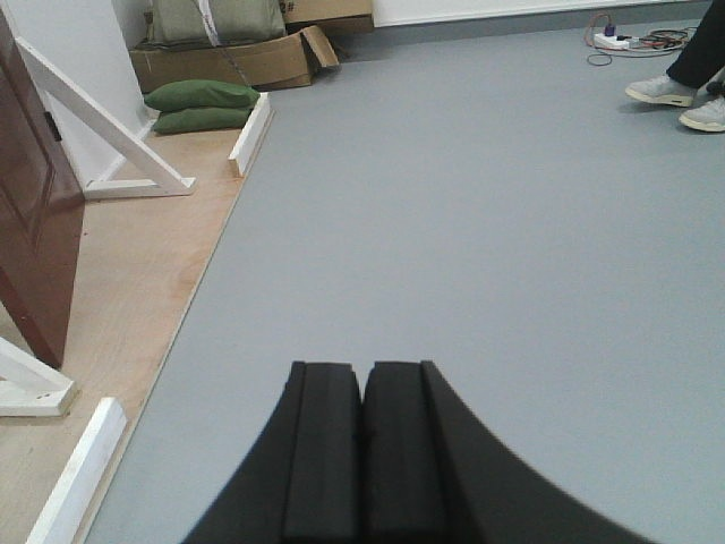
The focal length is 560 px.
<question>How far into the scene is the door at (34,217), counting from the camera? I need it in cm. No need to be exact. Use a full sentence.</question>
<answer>The door at (34,217) appears at a camera distance of 150 centimetres.</answer>
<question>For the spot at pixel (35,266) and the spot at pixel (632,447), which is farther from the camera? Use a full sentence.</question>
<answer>Of the spot at pixel (35,266) and the spot at pixel (632,447), the one farther from the camera is the spot at pixel (35,266).</answer>
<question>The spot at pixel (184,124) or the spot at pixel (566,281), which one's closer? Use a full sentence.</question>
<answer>In the comparison between the spot at pixel (566,281) and the spot at pixel (184,124), the closer to the camera is the spot at pixel (566,281).</answer>
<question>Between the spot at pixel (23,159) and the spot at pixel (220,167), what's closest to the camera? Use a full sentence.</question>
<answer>Weighing the spot at pixel (23,159) against the spot at pixel (220,167) for camera distance, the nearer is the spot at pixel (23,159).</answer>
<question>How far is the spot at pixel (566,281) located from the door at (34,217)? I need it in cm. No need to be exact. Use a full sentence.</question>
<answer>Taking depth into account, the spot at pixel (566,281) and the door at (34,217) are 142 centimetres apart.</answer>
